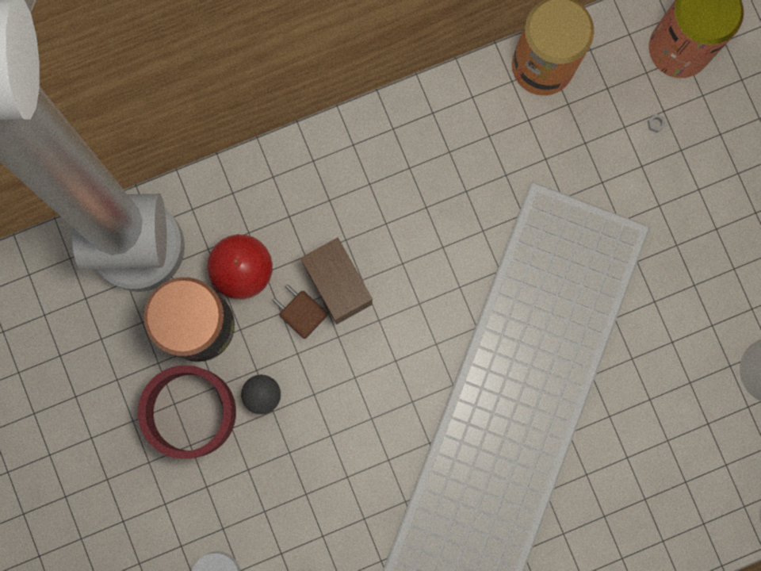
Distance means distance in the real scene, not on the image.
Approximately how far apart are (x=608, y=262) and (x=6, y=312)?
2.016 feet

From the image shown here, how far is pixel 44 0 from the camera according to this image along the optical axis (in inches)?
87.48

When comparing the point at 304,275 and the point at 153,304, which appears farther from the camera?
the point at 304,275

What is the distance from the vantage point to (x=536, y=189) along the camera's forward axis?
4.198 ft

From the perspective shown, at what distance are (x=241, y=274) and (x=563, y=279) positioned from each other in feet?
1.065

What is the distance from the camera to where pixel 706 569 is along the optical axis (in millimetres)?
1250

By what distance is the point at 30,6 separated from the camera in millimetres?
749

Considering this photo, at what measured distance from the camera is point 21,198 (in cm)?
218.0

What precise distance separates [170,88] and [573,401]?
3.940 feet

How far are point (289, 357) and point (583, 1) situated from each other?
120.9 cm

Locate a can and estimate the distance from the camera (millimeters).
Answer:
(189, 319), 1165 millimeters

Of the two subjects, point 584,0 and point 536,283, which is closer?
point 536,283

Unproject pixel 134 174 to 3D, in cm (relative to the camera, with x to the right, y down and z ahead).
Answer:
(-43.0, -19.5, 218.7)

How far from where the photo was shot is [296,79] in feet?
7.248

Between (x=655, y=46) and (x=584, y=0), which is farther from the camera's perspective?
(x=584, y=0)

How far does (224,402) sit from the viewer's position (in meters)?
1.218

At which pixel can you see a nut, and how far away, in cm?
(659, 120), 130.0 cm

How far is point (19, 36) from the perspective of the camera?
0.708m

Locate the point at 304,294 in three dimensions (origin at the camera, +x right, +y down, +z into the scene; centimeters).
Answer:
(-7.7, 0.9, 126.2)
